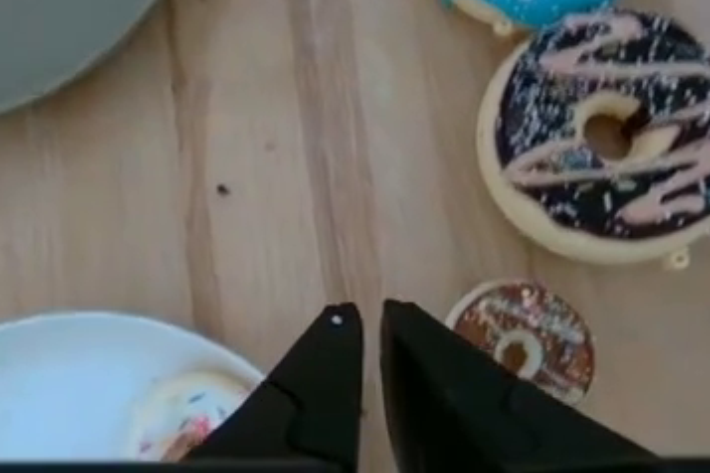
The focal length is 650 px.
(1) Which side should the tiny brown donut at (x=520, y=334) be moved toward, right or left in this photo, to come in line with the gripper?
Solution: left
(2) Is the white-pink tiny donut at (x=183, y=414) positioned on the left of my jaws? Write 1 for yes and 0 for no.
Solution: 1
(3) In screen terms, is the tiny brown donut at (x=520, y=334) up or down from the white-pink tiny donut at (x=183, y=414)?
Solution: up
